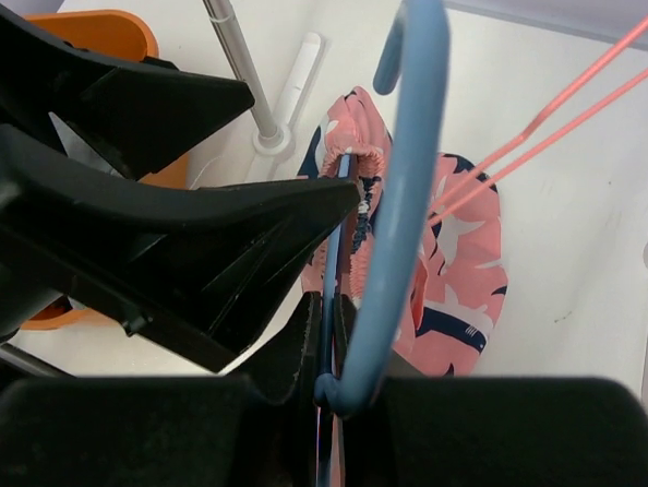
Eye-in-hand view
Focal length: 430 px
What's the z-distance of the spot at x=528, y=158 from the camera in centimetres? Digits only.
56.6
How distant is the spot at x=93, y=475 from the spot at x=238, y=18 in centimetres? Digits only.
79.0
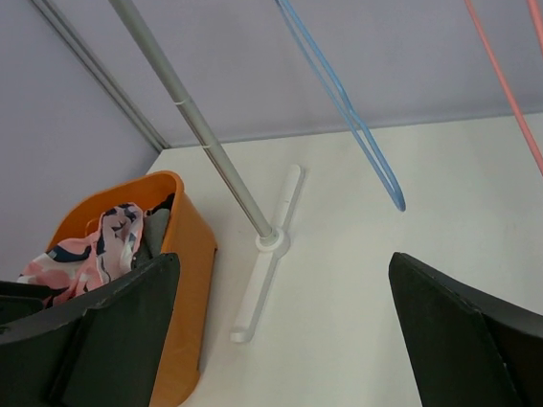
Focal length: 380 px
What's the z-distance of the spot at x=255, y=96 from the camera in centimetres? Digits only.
85.6
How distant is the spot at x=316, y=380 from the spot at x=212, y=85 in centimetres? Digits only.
66.9
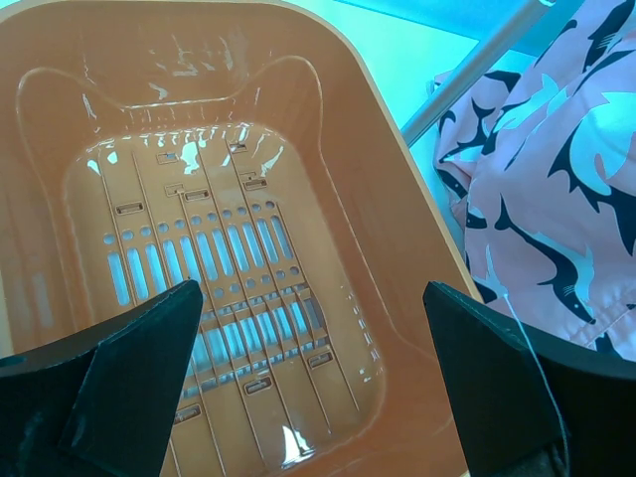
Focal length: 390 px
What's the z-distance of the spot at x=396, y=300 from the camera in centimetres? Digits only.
34.5
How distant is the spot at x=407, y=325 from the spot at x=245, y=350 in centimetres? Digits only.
14.7
